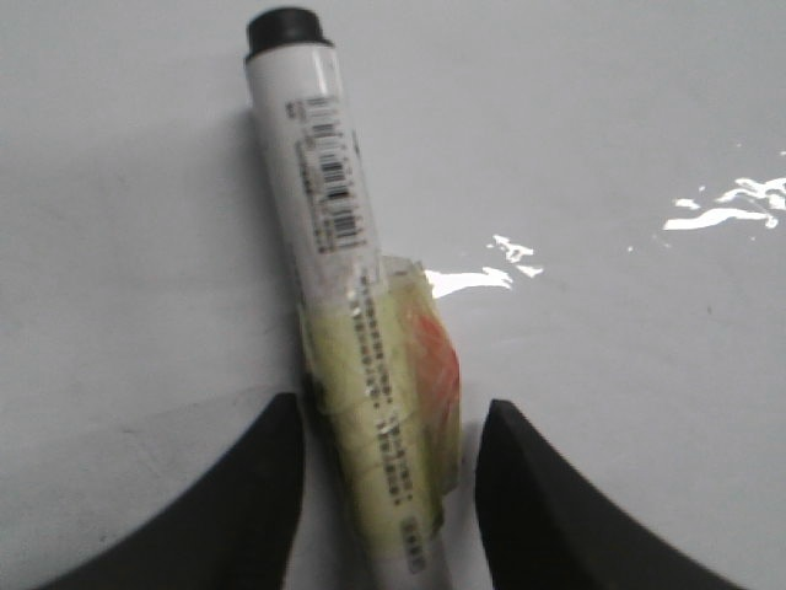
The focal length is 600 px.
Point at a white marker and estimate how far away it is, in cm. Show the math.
Location: (303, 125)
Edges: (303, 312), (388, 292)
Size in the image = √((388 − 303)² + (312 − 292)²) = 87 px
Real size ≈ 1.5 cm
Depth = focal length × real size / size in the image = 600 × 1.5 / 87 = 10.3 cm
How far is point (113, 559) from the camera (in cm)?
6.5
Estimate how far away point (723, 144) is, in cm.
13.9
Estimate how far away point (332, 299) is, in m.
0.099
